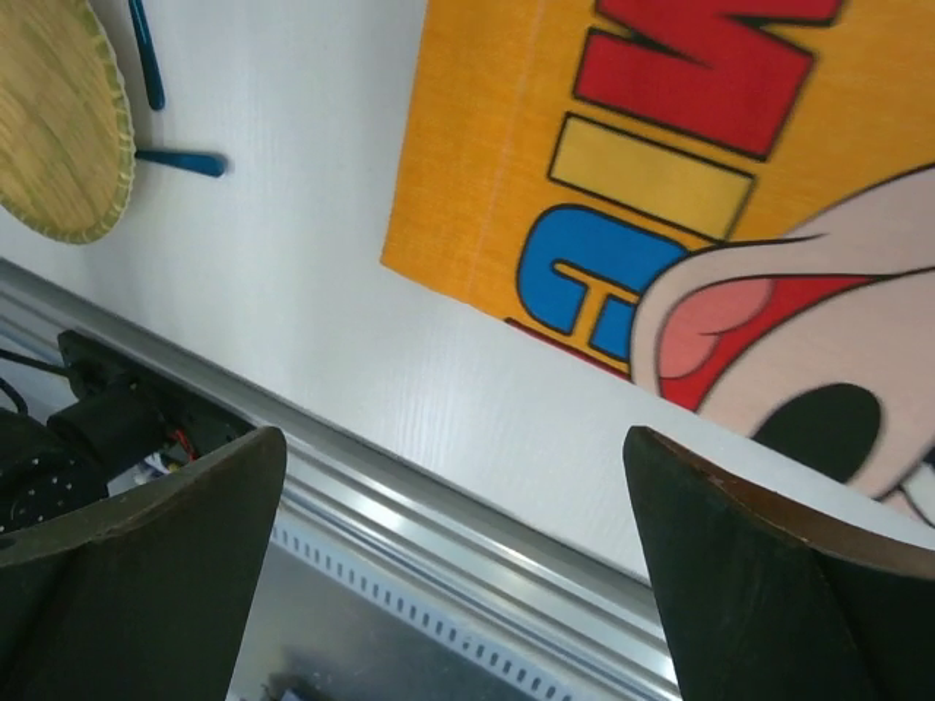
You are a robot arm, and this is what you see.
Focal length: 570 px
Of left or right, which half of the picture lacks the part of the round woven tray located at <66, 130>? right
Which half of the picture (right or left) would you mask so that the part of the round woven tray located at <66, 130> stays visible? right
